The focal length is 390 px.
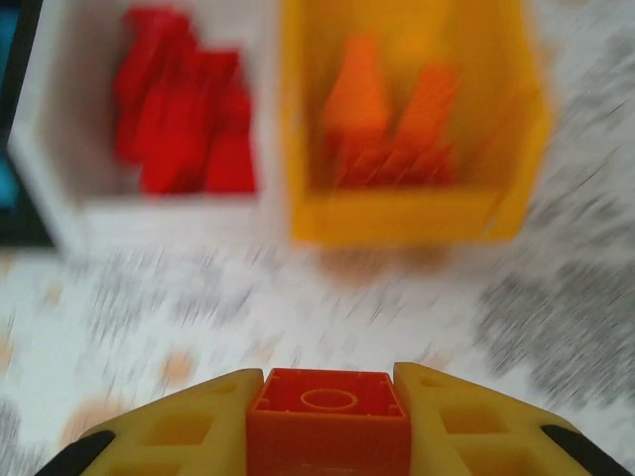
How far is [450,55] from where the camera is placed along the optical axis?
0.26 metres

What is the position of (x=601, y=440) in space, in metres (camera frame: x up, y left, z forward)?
(-0.106, -0.147, 0.200)

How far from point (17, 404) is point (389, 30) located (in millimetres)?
327

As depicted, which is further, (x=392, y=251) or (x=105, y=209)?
(x=392, y=251)

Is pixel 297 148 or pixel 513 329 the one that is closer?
pixel 297 148

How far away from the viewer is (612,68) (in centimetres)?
26.8

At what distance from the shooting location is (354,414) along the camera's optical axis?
75 millimetres

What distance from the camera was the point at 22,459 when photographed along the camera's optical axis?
0.674 ft

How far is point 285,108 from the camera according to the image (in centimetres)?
17.3

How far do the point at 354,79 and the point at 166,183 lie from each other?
124 mm

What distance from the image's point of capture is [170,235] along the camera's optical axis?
0.660ft

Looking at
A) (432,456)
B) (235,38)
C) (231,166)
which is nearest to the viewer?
(432,456)

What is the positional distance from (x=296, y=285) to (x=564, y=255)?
16.1cm

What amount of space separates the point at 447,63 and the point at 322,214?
0.495 ft

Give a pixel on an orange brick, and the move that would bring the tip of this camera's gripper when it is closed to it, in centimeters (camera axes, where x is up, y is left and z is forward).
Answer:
(327, 427), offset (0.1, 0.0, -2.3)

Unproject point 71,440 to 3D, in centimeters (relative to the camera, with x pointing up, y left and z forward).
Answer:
(-11.0, 13.5, 20.8)

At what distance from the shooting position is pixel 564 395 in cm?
20.7

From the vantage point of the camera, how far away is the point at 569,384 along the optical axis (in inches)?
8.22
